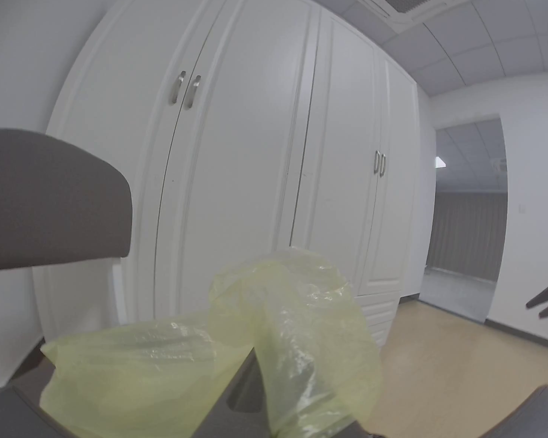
1. Find the depth of the spot at x=130, y=301. (Unit: cm) Number only.
43.8
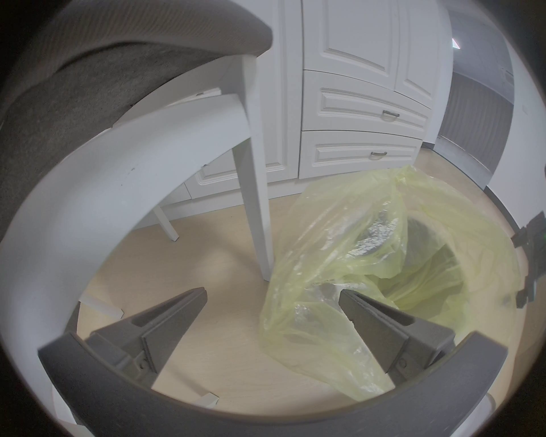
2. Find the depth of the spot at x=195, y=233. (Unit: cm) Number only.
49.5
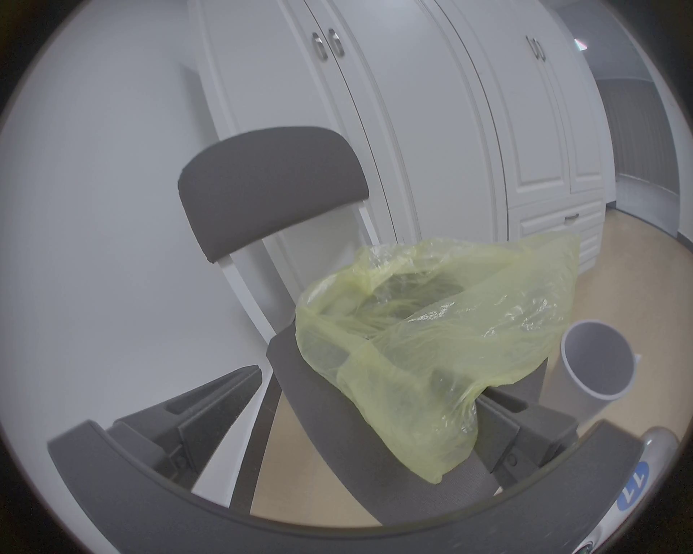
3. Find the depth of the spot at x=447, y=197. (Unit: cm) Number only.
48.4
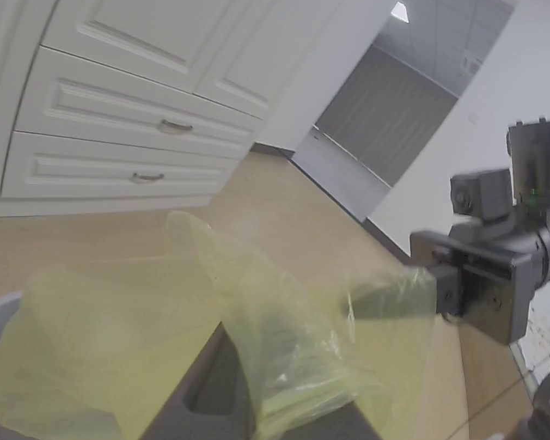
4. Find the depth of the spot at x=198, y=0. (Unit: cm) Number only.
47.3
